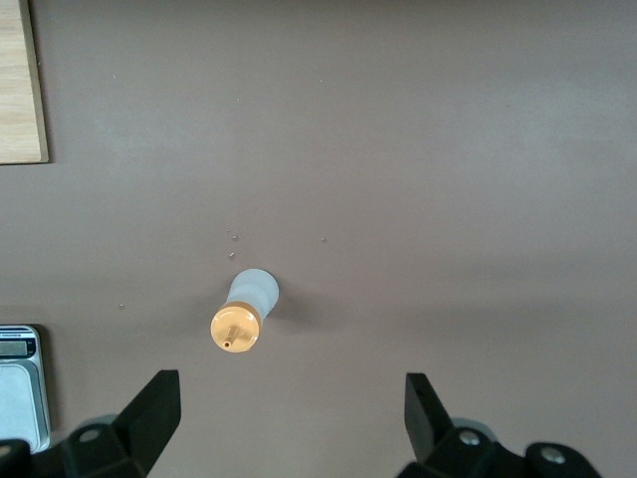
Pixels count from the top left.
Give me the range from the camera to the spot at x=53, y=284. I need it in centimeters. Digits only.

58.1

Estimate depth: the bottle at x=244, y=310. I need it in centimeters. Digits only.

41.2

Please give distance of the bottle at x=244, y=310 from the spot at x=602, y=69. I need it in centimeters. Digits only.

57.7

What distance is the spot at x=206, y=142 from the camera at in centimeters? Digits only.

54.8

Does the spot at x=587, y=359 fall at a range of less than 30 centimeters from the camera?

nope

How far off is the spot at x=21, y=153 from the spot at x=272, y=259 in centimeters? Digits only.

38.4

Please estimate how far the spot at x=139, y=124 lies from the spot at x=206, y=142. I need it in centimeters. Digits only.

9.8

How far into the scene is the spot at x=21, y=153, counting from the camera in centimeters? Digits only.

53.9

